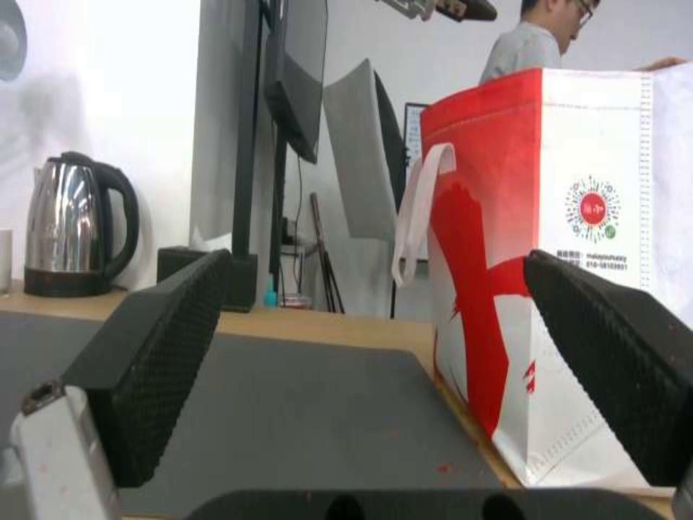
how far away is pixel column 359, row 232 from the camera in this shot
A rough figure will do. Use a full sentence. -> Pixel column 359, row 232 has a depth from the camera of 232 cm.
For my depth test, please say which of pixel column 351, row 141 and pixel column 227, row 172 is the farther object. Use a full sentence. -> Between pixel column 351, row 141 and pixel column 227, row 172, the greater distance from the camera belongs to pixel column 351, row 141.
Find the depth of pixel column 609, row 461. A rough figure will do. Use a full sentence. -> The camera is separated from pixel column 609, row 461 by 31 cm.
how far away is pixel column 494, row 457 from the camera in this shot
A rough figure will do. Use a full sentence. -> The distance between the lens and pixel column 494, row 457 is 36 cm.
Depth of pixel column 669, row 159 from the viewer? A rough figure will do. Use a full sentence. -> Seen from the camera, pixel column 669, row 159 lies at a depth of 30 cm.
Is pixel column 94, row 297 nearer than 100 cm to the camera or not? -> yes
